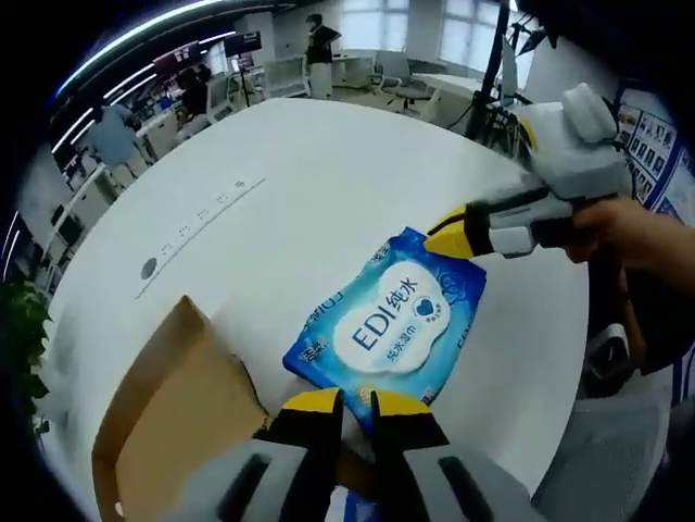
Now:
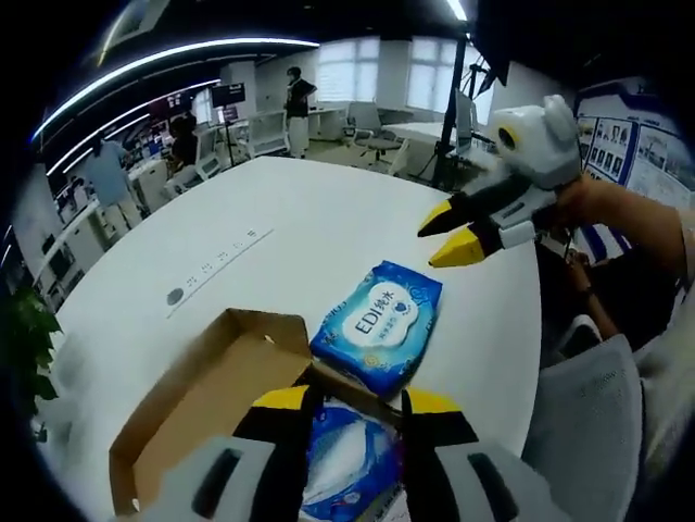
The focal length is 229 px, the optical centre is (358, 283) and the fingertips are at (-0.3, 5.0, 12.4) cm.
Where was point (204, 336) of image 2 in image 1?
[162, 330]
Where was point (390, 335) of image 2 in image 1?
[404, 355]
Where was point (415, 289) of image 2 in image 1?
[448, 278]
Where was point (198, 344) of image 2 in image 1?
[156, 339]
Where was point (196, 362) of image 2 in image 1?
[156, 361]
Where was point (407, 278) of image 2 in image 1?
[439, 259]
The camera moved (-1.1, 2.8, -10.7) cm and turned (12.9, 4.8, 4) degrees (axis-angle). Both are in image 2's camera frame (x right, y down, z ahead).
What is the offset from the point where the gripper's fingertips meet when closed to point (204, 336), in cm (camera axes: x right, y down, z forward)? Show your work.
Same point in image 1: (162, 330)
Lens distortion: too large to triangulate
Depth ~ 23.3 cm
Right of the camera ~ -19.1 cm
Down from the camera ~ 6.6 cm
Offset = (right, down, depth) - fingertips = (-19.1, 6.6, 23.3) - (-0.3, 5.0, 12.4) = (-18.8, 1.6, 10.9) cm
Between the fingers? no
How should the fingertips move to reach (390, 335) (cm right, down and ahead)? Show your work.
Same point in image 1: (404, 355)
Lens distortion: small
Without the rotation = (404, 355) rotated by (-12.9, -4.8, -4) degrees = (395, 412)
Shift in y = 412 - 335 = 77 px
Pixels from centre = 412 - 283 = 129 px
Depth = (focal length * move down - pixels from centre * move ahead) / shift = (229 * 2.8 - 129 * (-10.7)) / 77 = (641.2 - (-1380.3)) / 77 = 2021.5 / 77 = 26.3 cm
Right of the camera ~ 3.8 cm
Down from the camera ~ 6.1 cm
Offset = (right, down, depth) - fingertips = (3.8, 6.1, 26.3) - (-0.3, 5.0, 12.4) = (4.1, 1.1, 13.9) cm
Between the fingers? no
